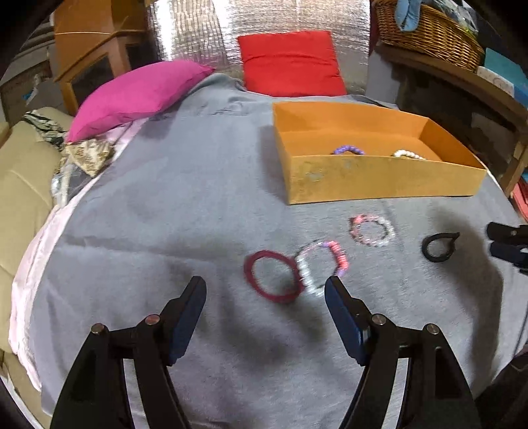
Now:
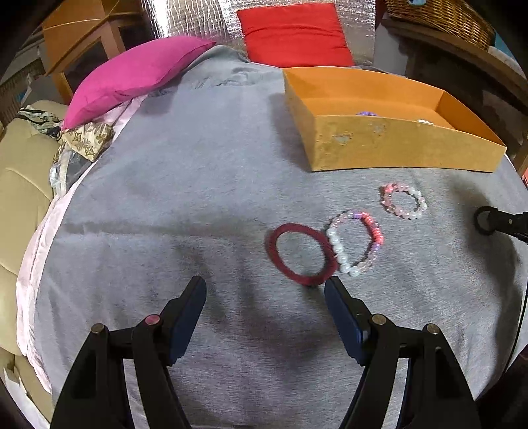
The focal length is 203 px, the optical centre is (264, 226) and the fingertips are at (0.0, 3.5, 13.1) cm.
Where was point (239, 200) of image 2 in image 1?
[225, 226]
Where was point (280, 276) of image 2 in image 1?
[255, 294]
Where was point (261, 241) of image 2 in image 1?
[241, 264]
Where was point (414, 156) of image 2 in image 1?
[388, 188]
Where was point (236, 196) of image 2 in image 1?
[223, 222]
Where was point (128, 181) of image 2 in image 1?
[127, 201]
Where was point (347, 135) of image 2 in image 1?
[321, 172]
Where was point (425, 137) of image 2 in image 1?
[399, 170]
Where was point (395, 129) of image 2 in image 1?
[367, 165]
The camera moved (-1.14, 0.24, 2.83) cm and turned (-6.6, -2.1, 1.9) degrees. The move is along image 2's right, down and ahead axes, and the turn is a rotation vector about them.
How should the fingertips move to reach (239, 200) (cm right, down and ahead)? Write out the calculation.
Match in image 1: (225, 226)
Lens distortion: small
Corrected for the turn = (225, 226) rotated by (6.6, 2.1, -1.9) degrees = (232, 204)
Parallax in x = 232 - 239 = -7 px, too small to triangulate
Estimated depth ~ 19.0 cm
Right of the camera = (x - centre x) * depth / focal length = (239 - 264) * 19.0 / 203 = -2.3 cm
Down from the camera = (y - centre y) * depth / focal length = (200 - 226) * 19.0 / 203 = -2.4 cm
From the fingertips = (right, down, depth) - fingertips = (-2.3, -2.4, 19.0) - (0.0, 3.5, 13.1) = (-2.3, -5.9, 5.9) cm
Between the fingers? no
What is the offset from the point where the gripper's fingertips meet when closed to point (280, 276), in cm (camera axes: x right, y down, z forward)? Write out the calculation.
Match in image 1: (255, 294)
Lens distortion: small
Corrected for the turn = (255, 294) rotated by (6.6, 2.1, -1.9) degrees = (264, 269)
Parallax in x = 264 - 280 = -16 px
Pixels from centre = 264 - 264 = 0 px
Depth = (focal length * move right - pixels from centre * move ahead) / parallax = (203 * (-1.14) - 0 * 2.83) / (-16) = (-231.42 - 0) / (-16) = -231.42 / (-16) = 14.5 cm
Right of the camera ~ 1.2 cm
Down from the camera ~ 3.7 cm
From the fingertips = (right, down, depth) - fingertips = (1.2, 3.7, 14.5) - (0.0, 3.5, 13.1) = (1.2, 0.2, 1.4) cm
Between the fingers? maybe
